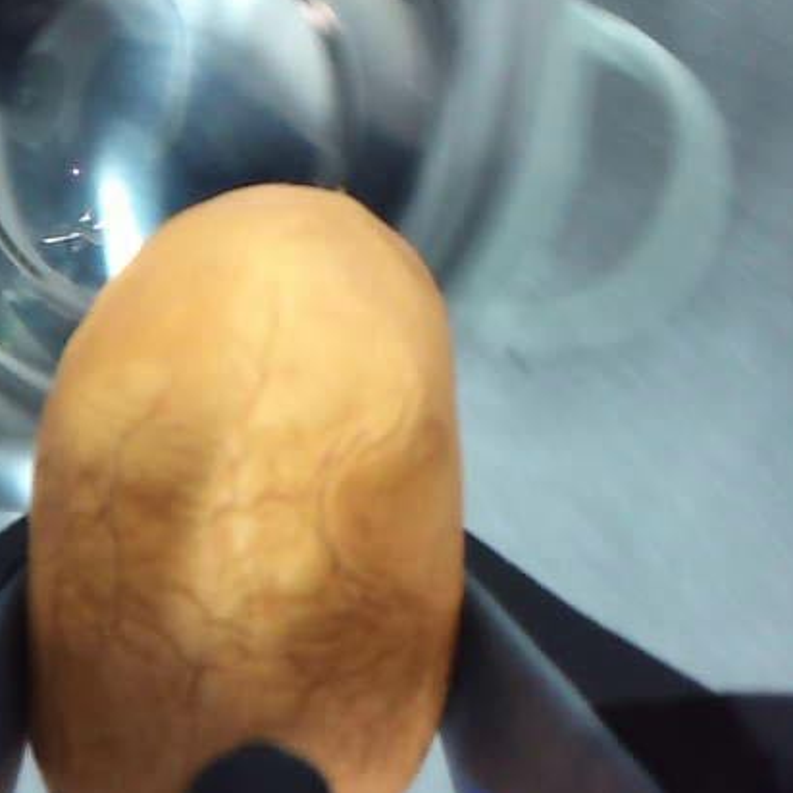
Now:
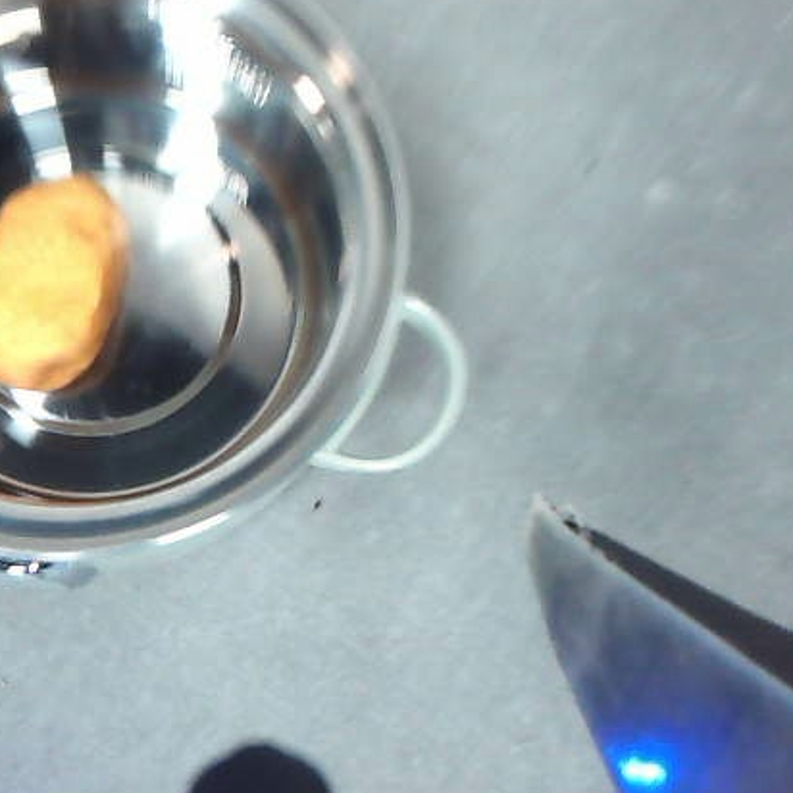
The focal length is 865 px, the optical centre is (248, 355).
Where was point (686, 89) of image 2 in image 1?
out of view
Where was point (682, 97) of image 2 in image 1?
out of view
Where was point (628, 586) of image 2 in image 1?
on the gripper
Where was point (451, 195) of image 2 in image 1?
out of view
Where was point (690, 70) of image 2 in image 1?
out of view
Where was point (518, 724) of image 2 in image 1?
out of view
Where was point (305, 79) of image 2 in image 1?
out of view
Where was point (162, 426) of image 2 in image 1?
hidden
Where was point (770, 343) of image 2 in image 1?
out of view
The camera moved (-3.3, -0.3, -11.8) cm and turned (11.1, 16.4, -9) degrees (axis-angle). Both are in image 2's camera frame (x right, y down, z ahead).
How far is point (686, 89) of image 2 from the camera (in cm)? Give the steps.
Same point in image 1: out of view, so can't triangulate
Estimated depth ≈ 49.3 cm
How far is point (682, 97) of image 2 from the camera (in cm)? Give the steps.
Same point in image 1: out of view, so can't triangulate
Estimated depth ≈ 49.2 cm
